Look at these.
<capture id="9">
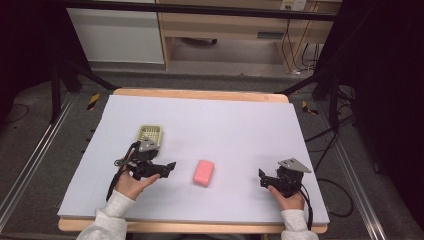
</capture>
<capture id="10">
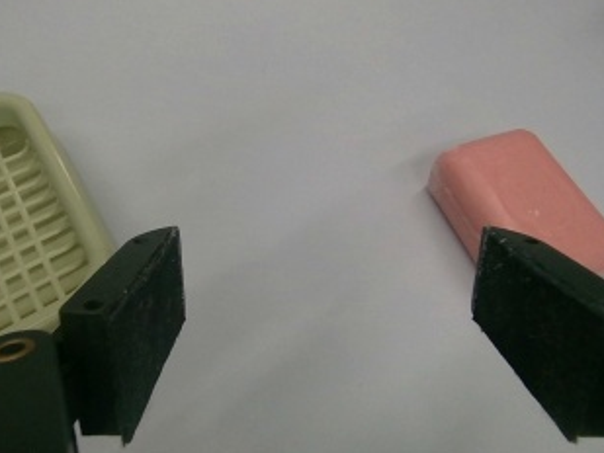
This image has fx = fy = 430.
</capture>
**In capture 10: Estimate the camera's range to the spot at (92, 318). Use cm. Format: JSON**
{"result_cm": 6.4}

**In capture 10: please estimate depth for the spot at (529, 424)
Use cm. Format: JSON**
{"result_cm": 16.7}

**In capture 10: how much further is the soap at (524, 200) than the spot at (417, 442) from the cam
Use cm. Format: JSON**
{"result_cm": 2.5}

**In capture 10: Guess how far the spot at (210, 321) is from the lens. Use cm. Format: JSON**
{"result_cm": 17.6}

